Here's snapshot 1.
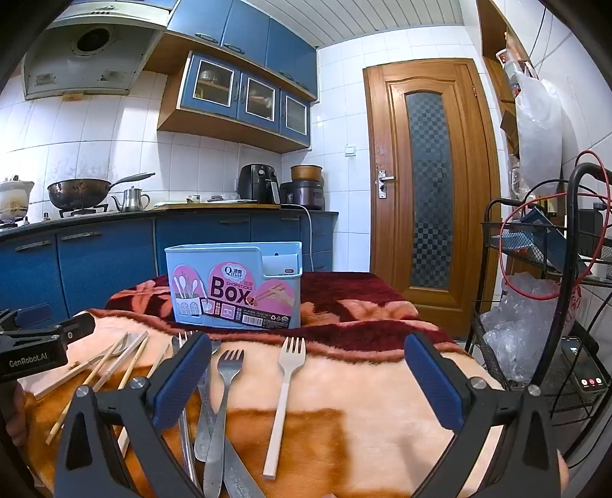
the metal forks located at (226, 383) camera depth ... 0.173m
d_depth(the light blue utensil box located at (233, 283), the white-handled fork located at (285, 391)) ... 0.110m
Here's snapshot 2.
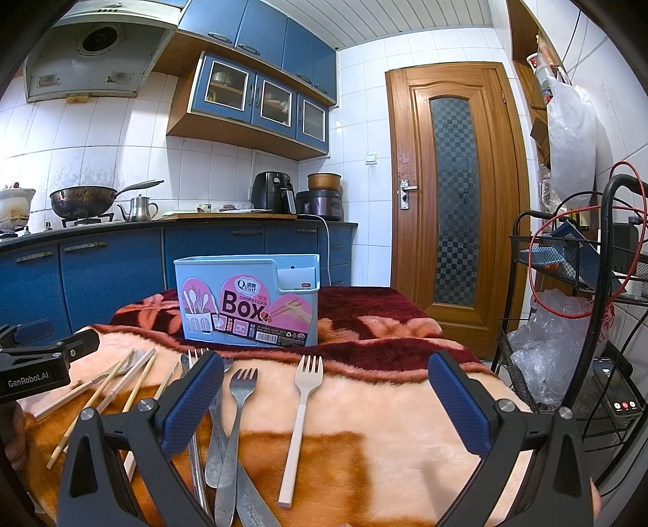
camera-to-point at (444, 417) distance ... 0.155m
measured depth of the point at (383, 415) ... 0.169m
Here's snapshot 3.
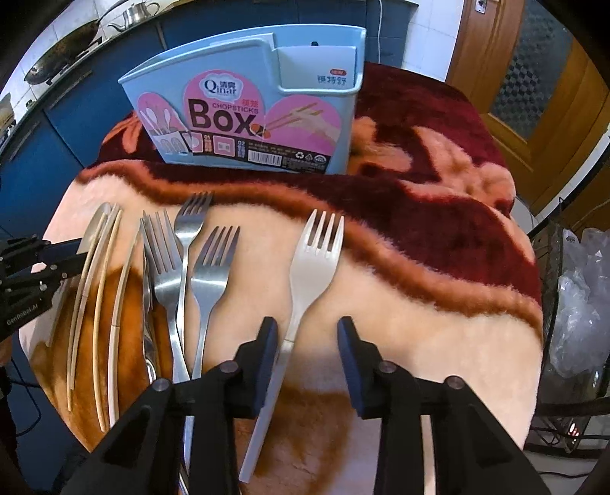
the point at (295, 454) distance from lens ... 0.094m
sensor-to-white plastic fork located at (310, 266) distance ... 0.135m
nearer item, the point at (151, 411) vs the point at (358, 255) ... The point at (151, 411)
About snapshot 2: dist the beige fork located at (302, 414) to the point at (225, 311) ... 0.167m
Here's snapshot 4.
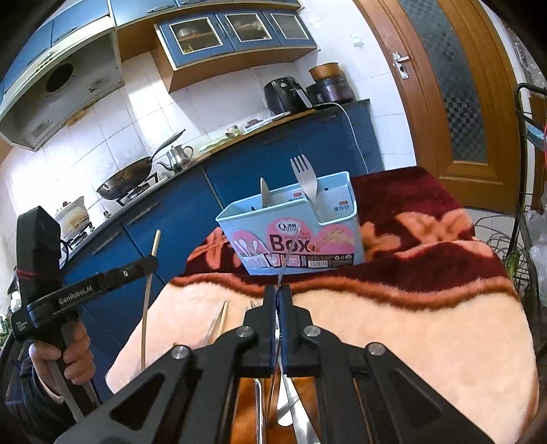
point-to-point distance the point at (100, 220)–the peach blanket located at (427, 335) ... 1.419m
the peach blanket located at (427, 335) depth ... 0.137m
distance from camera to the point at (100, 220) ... 0.924m
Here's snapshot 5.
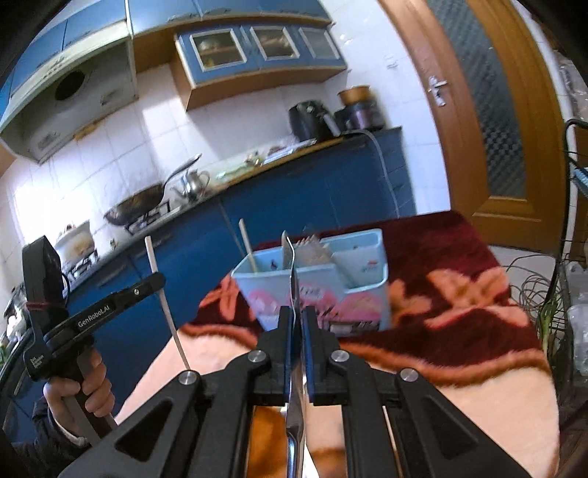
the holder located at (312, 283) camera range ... 0.241m
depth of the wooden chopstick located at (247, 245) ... 0.326m
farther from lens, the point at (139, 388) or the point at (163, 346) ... The point at (163, 346)
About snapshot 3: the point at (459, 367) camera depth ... 0.107m
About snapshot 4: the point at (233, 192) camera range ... 0.845m
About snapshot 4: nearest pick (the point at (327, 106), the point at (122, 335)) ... The point at (122, 335)
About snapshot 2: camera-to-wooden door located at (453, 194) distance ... 1.219m
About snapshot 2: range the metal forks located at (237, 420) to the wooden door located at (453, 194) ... 1.460m
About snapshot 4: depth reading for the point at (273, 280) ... 0.301m
